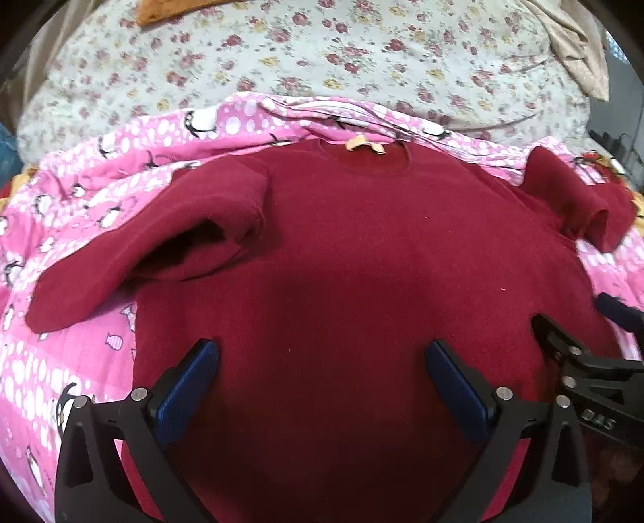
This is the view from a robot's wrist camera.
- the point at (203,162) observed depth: 26.8cm.
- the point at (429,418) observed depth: 8.2cm.
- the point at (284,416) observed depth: 8.3cm.
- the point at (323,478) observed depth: 6.8cm.
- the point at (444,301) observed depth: 11.9cm.
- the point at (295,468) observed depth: 7.0cm.
